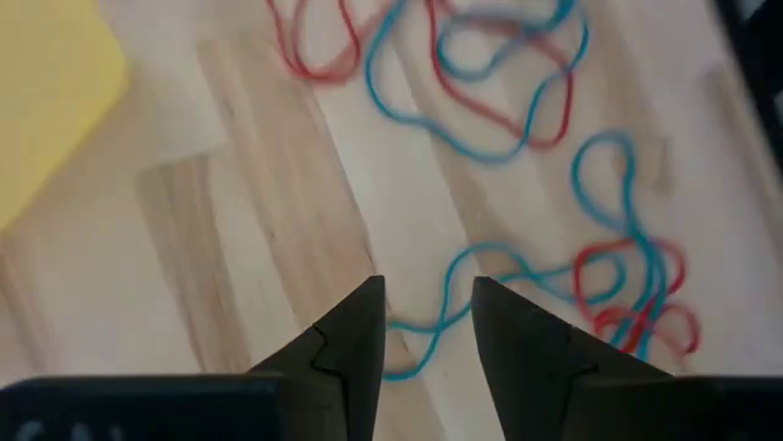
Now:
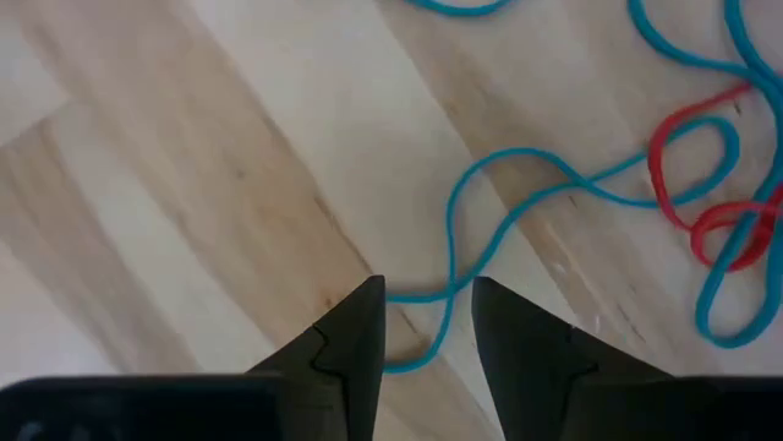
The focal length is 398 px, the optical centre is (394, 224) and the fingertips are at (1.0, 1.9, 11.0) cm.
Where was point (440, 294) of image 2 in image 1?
[431, 329]
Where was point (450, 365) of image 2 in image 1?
[427, 387]
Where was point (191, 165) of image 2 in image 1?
[291, 206]
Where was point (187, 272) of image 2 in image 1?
[265, 275]
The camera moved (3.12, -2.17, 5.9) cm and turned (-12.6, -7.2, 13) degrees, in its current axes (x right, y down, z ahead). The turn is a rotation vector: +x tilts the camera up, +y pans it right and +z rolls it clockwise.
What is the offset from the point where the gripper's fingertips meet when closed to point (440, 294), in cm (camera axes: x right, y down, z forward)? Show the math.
Same point in image 1: (431, 329)
Lens distortion: small
Without the rotation = (431, 329) rotated by (12.6, 7.2, -13) degrees = (493, 225)
Shift in y = 225 - 294 = -69 px
Pixels from centre = 225 - 224 = 1 px
Depth = (focal length * move down - pixels from centre * move ahead) / shift = (398 * (-2.17) - 1 * 5.9) / (-69) = (-863.66 - 5.9) / (-69) = -869.56 / (-69) = 12.6 cm
Right of the camera = (x - centre x) * depth / focal length = (440 - 394) * 12.6 / 398 = 1.5 cm
Down from the camera = (y - centre y) * depth / focal length = (294 - 224) * 12.6 / 398 = 2.2 cm
From the fingertips = (right, down, depth) - fingertips = (1.5, 2.2, 12.6) - (1.0, 1.9, 11.0) = (0.5, 0.3, 1.6) cm
Between the fingers? maybe
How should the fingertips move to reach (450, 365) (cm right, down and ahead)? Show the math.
Same point in image 1: (427, 387)
Lens distortion: small
Without the rotation = (427, 387) rotated by (12.6, 7.2, -13) degrees = (500, 278)
Shift in y = 278 - 365 = -87 px
Pixels from centre = 278 - 224 = 54 px
Depth = (focal length * move down - pixels from centre * move ahead) / shift = (398 * (-2.17) - 54 * 5.9) / (-87) = (-863.66 - 318.6) / (-87) = -1182.26 / (-87) = 13.6 cm
Right of the camera = (x - centre x) * depth / focal length = (450 - 394) * 13.6 / 398 = 1.9 cm
Down from the camera = (y - centre y) * depth / focal length = (365 - 224) * 13.6 / 398 = 4.8 cm
From the fingertips = (right, down, depth) - fingertips = (1.9, 4.8, 13.6) - (1.0, 1.9, 11.0) = (0.9, 2.9, 2.6) cm
Between the fingers? no
